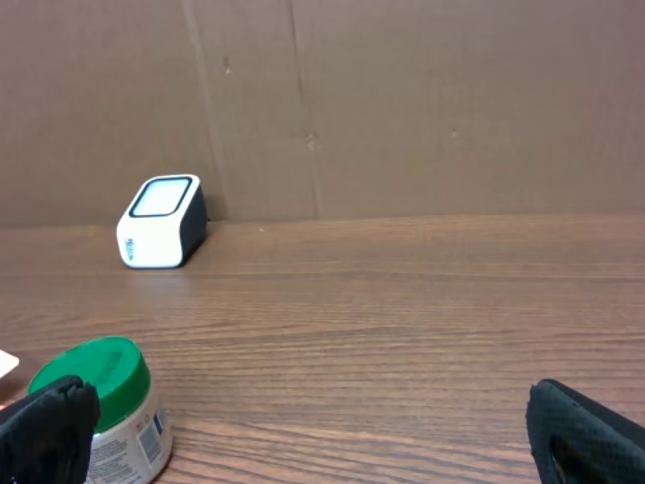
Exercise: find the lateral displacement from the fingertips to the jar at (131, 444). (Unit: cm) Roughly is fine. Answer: 12 cm left
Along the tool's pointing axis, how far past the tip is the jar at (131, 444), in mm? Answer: 115 mm
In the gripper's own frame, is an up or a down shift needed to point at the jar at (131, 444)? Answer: down
